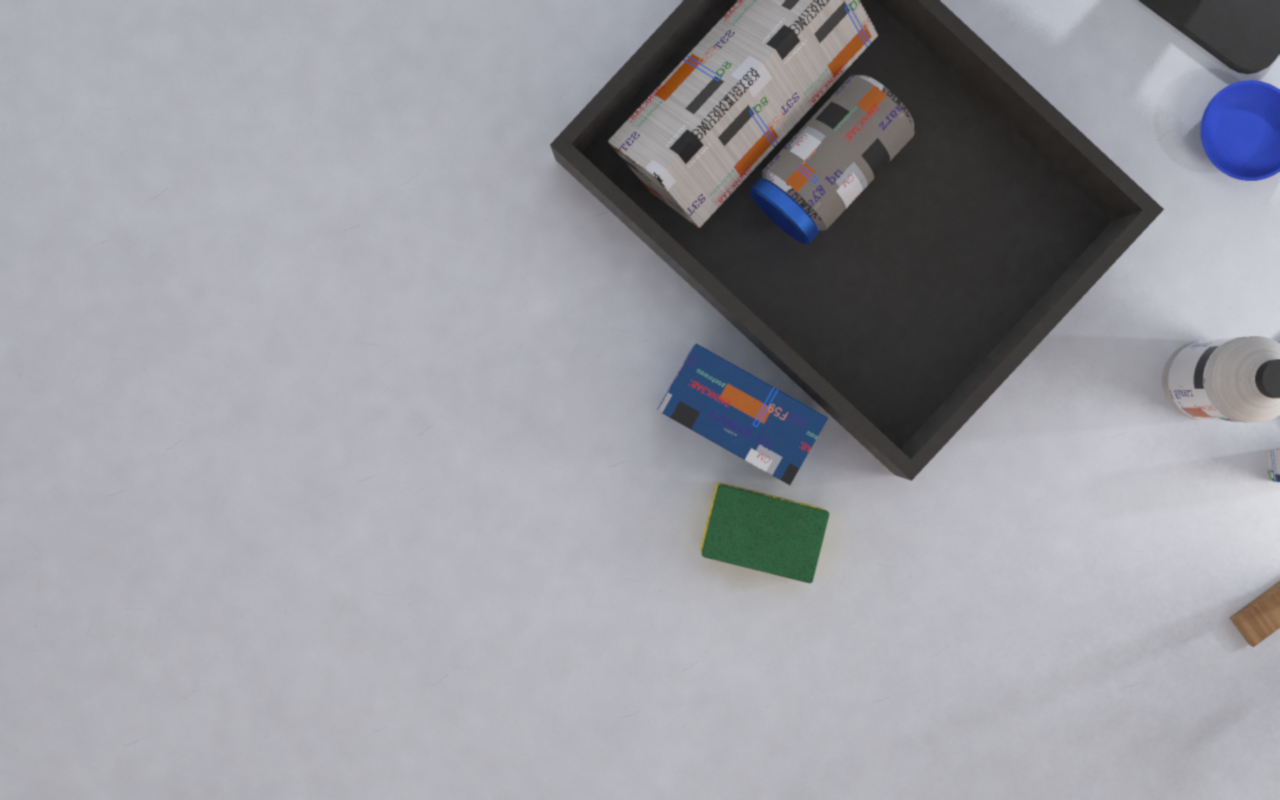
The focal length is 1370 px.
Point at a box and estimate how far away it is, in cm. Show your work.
Pixel: (739, 97)
Endpoints: (699, 44), (790, 129)
Size in pixels = √((790 - 699)² + (129 - 44)²) = 125 px
Real size ≈ 10.2 cm
Depth = focal length × real size / size in pixels = 1370 × 10.2 / 125 = 111.8 cm
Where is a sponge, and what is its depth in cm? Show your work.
Pixel: (764, 532)
Endpoints: (707, 518), (820, 547)
Size in pixels = √((820 - 707)² + (547 - 518)²) = 117 px
Real size ≈ 9.8 cm
Depth = focal length × real size / size in pixels = 1370 × 9.8 / 117 = 114.8 cm
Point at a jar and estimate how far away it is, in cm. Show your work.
Pixel: (833, 158)
Endpoints: (774, 222), (893, 94)
Size in pixels = √((893 - 774)² + (222 - 94)²) = 175 px
Real size ≈ 14.0 cm
Depth = focal length × real size / size in pixels = 1370 × 14.0 / 175 = 109.6 cm
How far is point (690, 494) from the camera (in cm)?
118.3
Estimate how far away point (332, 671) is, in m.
1.184
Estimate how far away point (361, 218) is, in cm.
118.2
